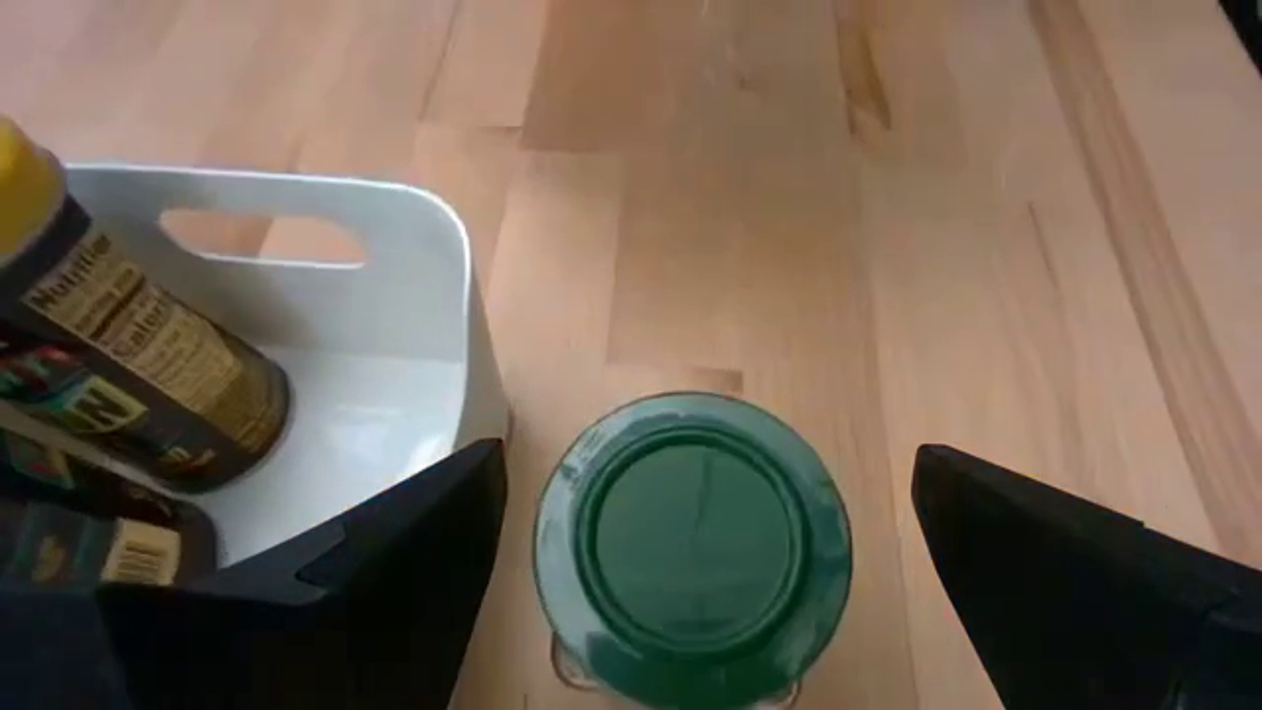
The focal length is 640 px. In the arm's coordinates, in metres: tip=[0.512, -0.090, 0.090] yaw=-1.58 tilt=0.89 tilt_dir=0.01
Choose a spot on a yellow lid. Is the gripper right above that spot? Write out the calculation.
Yellow lid: at (24, 200)
Going straight down, the gripper lands at: (679, 584)
Offset right in the picture ≈ -0.129 m
Offset up in the picture ≈ 0.051 m
Picture right, in the arm's axes = (cos(yaw), sin(yaw)) = (cos(-1.58), sin(-1.58)) = (-0.009, -1.000)
Picture up, in the arm's axes = (-sin(yaw), cos(yaw)) = (1.000, -0.009)
Move = offset right × picture right + offset up × picture up = -0.129 × (-0.009, -1.000) + 0.051 × (1.000, -0.009) = (0.052, 0.129) m
Goal = tip + move = (0.512, -0.090) + (0.052, 0.129) = (0.564, 0.039) m
Length of the move = √(0.052² + 0.129²) = 0.139 m
Lined up (within 0.02 m)? 0.139 ≥ 0.02, so no
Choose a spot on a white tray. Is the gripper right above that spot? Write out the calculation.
White tray: at (369, 328)
Going straight down, the gripper lands at: (679, 584)
Offset right in the picture ≈ -0.098 m
Offset up in the picture ≈ 0.074 m
Picture right, in the arm's axes = (cos(yaw), sin(yaw)) = (cos(-1.58), sin(-1.58)) = (-0.009, -1.000)
Picture up, in the arm's axes = (-sin(yaw), cos(yaw)) = (1.000, -0.009)
Move = offset right × picture right + offset up × picture up = -0.098 × (-0.009, -1.000) + 0.074 × (1.000, -0.009) = (0.075, 0.097) m
Goal = tip + move = (0.512, -0.090) + (0.075, 0.097) = (0.587, 0.007) m
Length of the move = √(0.075² + 0.097²) = 0.123 m
Lined up (within 0.02 m)? 0.123 ≥ 0.02, so no
